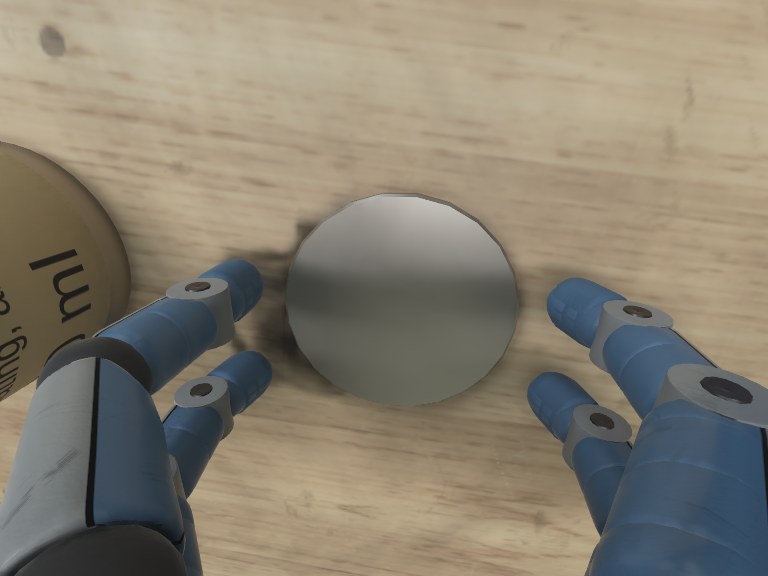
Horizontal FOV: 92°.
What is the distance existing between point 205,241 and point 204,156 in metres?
0.033

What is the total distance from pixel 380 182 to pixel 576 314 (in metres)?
0.078

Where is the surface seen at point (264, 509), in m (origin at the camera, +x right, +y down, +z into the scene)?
(-0.066, 0.123, 0.207)

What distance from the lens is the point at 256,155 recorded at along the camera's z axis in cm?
13.6

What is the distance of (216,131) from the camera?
0.439ft

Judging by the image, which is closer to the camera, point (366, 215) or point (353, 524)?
point (366, 215)

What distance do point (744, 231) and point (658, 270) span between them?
29 mm

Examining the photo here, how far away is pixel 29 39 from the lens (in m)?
0.128

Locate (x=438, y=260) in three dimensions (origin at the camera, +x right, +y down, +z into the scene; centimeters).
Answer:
(2.0, -1.0, 14.0)

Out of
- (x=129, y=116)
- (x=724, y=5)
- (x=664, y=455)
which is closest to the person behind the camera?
(x=664, y=455)

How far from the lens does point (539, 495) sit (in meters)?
0.185

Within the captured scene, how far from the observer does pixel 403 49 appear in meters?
0.119

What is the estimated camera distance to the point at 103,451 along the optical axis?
5.0cm

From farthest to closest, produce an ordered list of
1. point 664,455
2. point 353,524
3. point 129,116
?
point 353,524 → point 129,116 → point 664,455

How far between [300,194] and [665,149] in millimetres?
126

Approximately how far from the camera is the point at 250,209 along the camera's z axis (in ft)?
0.470

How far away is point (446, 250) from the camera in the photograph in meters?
0.138

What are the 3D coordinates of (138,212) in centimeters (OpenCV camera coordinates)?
(-9.7, -3.0, 14.8)

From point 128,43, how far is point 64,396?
0.409 feet

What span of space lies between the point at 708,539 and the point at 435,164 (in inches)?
4.58

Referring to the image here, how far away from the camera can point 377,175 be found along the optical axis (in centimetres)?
13.5

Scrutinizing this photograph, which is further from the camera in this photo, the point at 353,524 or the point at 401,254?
the point at 353,524
